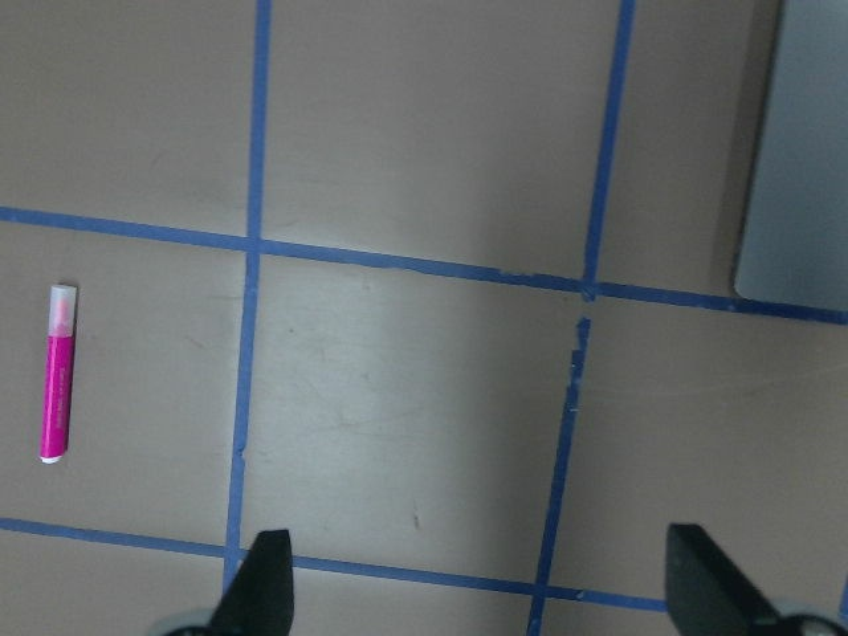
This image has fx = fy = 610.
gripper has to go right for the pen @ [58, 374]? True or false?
False.
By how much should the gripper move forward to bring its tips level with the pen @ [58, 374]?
Approx. 28.4 cm.
